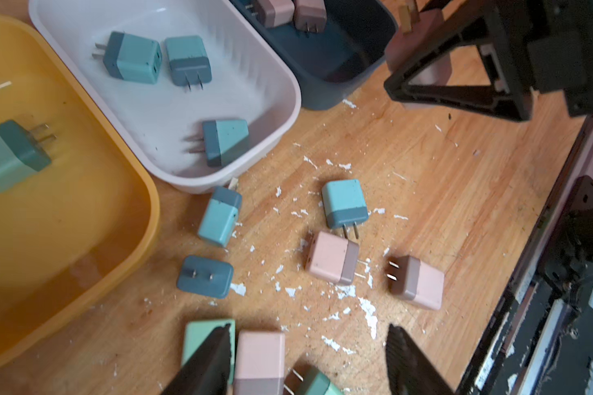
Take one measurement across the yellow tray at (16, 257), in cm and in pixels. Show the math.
Actual size ≈ 23.1 cm
Edge pixels: (33, 29), (33, 342)
Apparent size = 342 - 29 = 313 px
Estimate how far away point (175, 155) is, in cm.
29.0
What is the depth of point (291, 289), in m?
0.277
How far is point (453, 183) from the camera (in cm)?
36.9
